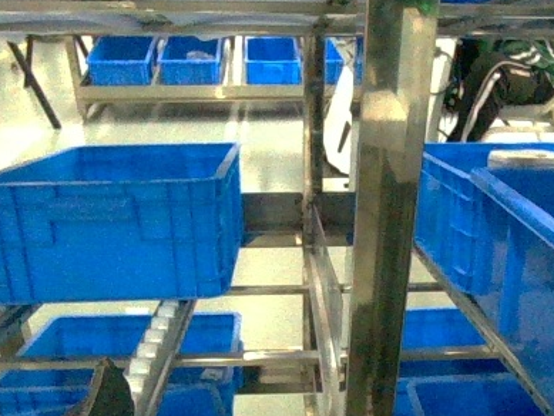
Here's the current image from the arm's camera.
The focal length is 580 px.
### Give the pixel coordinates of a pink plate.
no pink plate in view

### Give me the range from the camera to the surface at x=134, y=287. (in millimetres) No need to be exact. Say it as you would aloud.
seven hundred seventy-one millimetres

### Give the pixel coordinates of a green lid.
not in this picture

